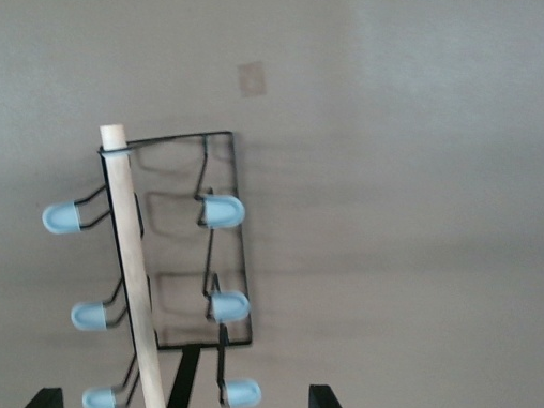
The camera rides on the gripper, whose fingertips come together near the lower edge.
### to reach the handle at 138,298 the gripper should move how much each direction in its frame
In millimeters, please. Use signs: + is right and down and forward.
(-37, -15, 98)

